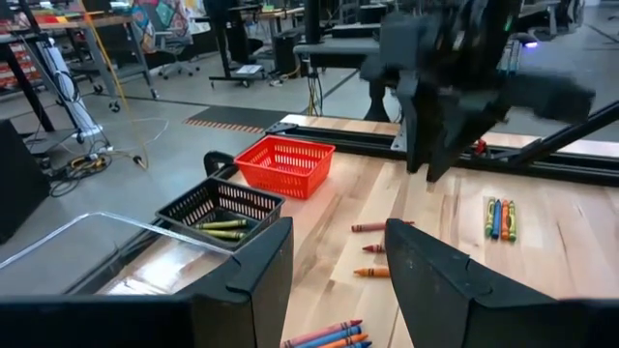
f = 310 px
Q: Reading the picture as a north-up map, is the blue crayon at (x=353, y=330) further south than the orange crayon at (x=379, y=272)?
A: yes
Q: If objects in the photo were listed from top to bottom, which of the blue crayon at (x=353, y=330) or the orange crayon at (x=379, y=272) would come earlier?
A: the orange crayon
